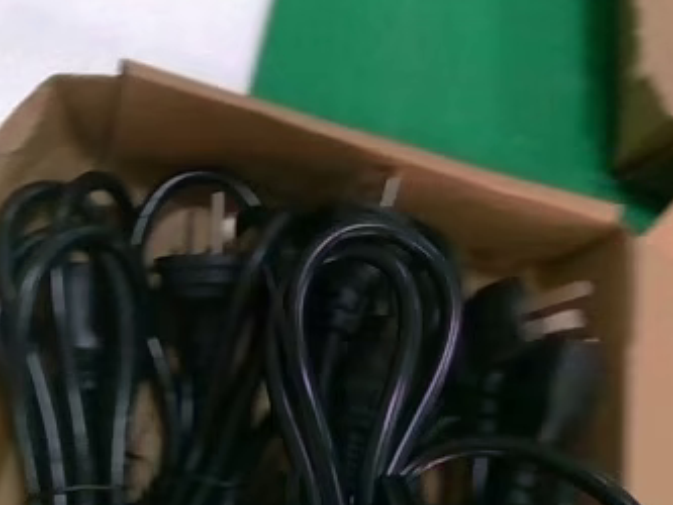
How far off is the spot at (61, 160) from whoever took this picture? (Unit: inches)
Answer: Roughly 10.3 inches from the viewpoint.
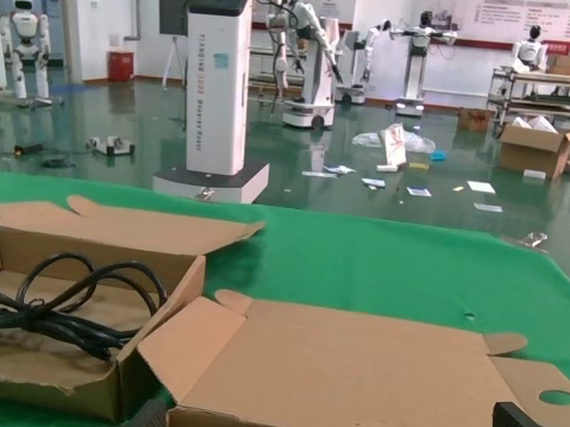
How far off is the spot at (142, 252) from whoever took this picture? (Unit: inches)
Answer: Roughly 19.5 inches from the viewpoint.
